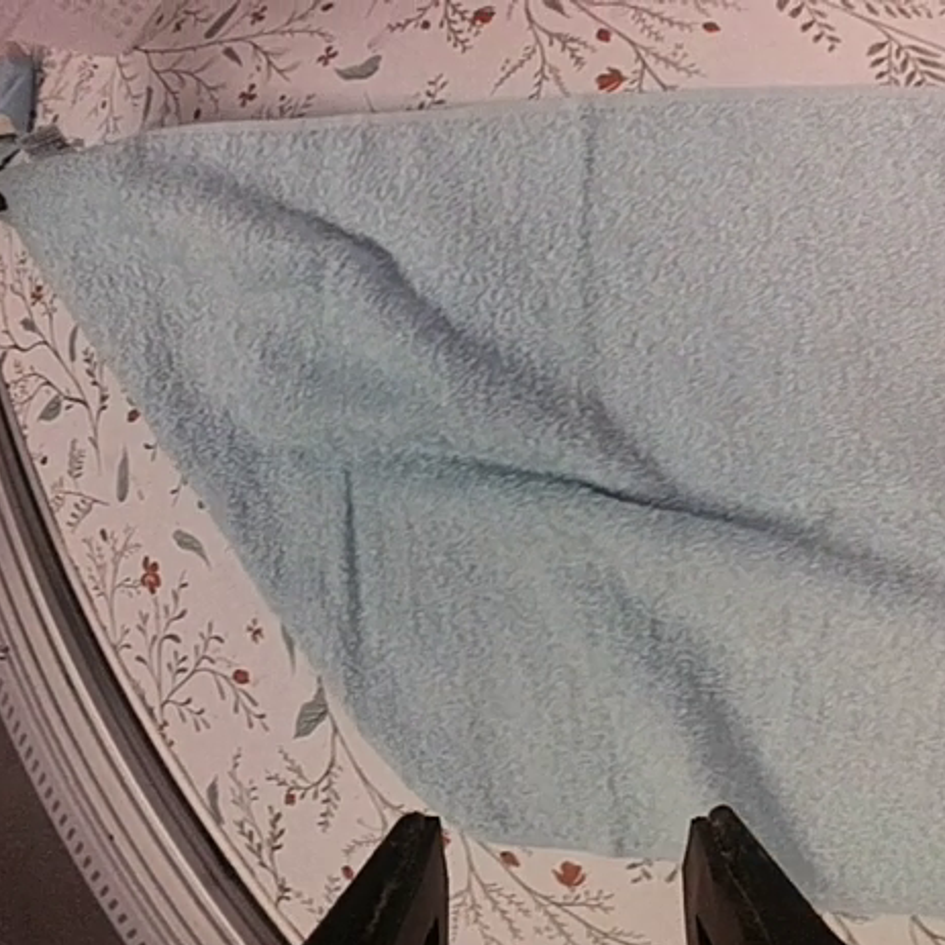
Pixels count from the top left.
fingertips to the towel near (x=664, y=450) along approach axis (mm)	153
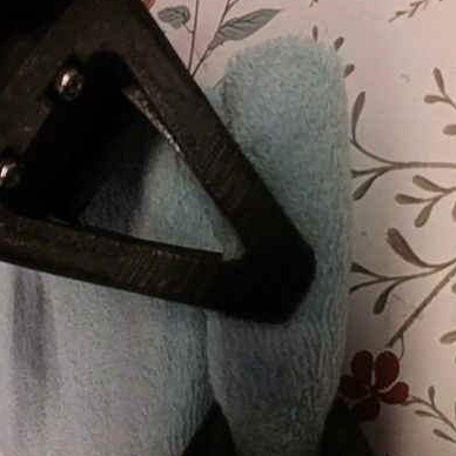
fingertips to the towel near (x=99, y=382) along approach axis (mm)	22
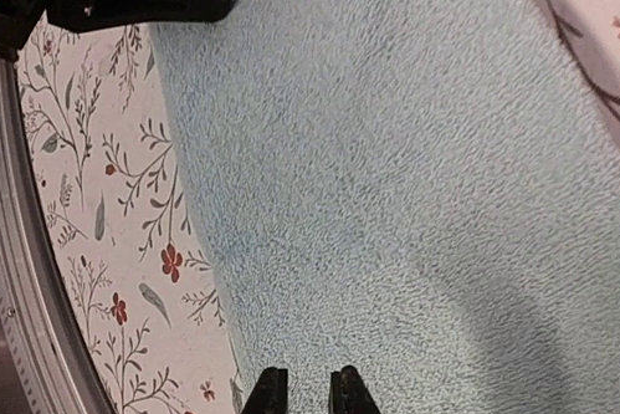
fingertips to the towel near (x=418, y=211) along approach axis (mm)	53
